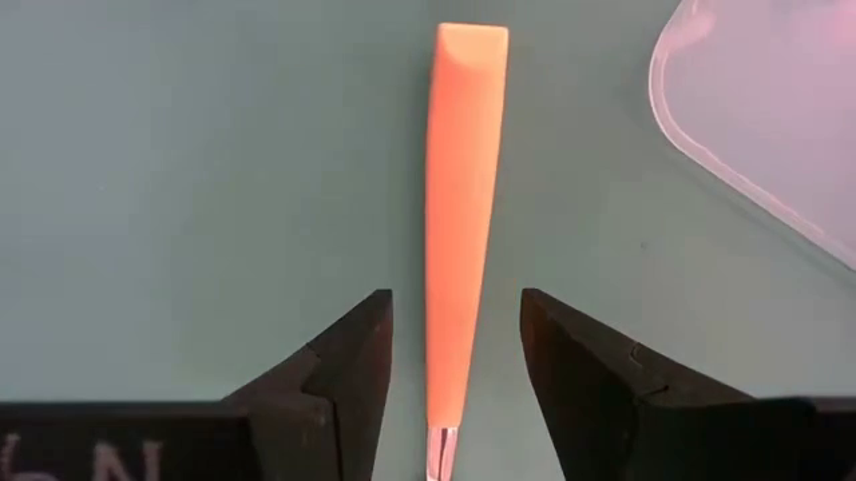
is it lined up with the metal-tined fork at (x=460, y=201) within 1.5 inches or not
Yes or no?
Yes.
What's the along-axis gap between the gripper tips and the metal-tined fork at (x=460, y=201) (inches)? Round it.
1 inch.
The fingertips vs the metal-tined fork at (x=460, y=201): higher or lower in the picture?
In the picture, the fingertips appear lower than the metal-tined fork at (x=460, y=201).
